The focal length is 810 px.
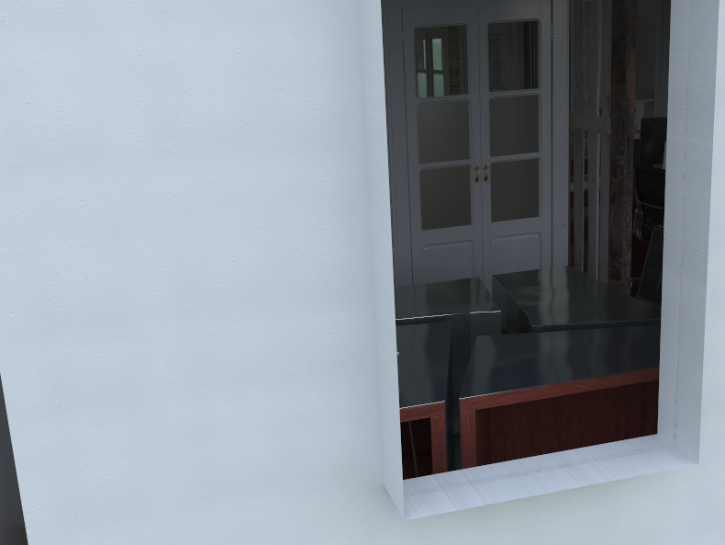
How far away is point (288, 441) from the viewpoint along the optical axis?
2.42 m

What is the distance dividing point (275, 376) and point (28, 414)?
26.8 inches

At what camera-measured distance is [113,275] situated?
216 cm

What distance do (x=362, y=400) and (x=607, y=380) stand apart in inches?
50.9

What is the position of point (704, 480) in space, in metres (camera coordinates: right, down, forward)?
(1.16, 0.70, 2.87)

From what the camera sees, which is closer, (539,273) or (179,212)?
(179,212)

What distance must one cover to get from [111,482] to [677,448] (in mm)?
1751

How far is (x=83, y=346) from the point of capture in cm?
218

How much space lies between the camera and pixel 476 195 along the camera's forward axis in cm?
552

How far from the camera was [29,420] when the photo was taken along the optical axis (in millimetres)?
2199

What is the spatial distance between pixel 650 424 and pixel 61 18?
10.2 feet

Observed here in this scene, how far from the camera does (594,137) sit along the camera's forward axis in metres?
5.76

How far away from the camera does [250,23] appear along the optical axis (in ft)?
6.83

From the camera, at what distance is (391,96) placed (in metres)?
5.17

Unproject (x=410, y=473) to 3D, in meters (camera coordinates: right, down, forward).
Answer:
(0.23, 0.95, 3.92)

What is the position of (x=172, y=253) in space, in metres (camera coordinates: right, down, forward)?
(-0.52, -0.05, 2.18)

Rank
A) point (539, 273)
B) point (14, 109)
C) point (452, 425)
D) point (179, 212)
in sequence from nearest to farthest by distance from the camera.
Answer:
point (14, 109) → point (179, 212) → point (452, 425) → point (539, 273)

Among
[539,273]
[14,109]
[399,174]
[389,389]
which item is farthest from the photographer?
[399,174]

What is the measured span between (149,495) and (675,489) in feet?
5.74

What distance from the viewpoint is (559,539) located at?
9.09 feet

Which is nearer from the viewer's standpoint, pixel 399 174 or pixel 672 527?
pixel 672 527

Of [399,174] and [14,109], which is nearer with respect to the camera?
[14,109]

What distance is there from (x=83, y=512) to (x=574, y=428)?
2.35 m
